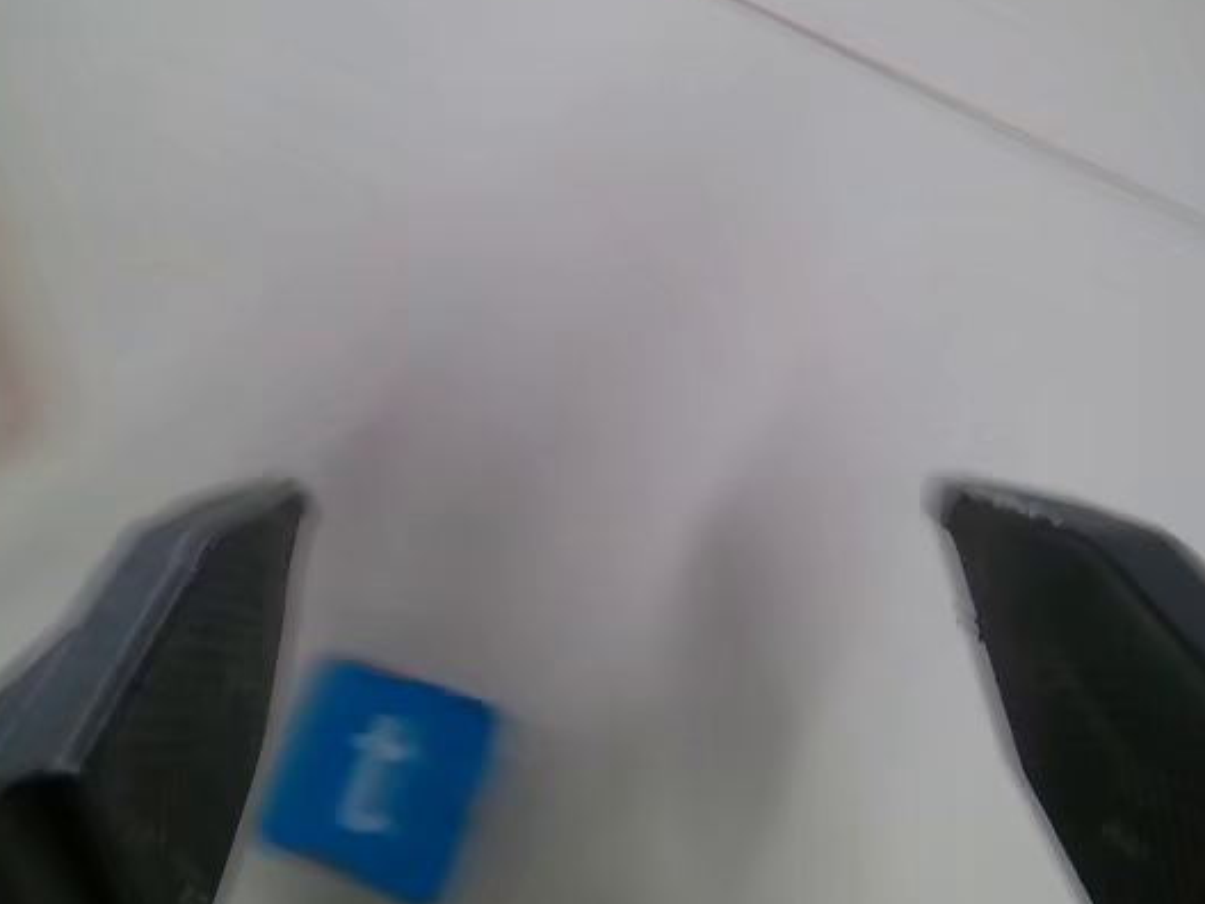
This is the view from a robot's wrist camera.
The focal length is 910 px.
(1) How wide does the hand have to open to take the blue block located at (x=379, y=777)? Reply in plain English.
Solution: The real-world width of the blue block located at (x=379, y=777) is close to 2.8 centimetres.
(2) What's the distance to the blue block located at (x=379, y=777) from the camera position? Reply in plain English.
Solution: The blue block located at (x=379, y=777) appears at a camera distance of 12.6 centimetres.
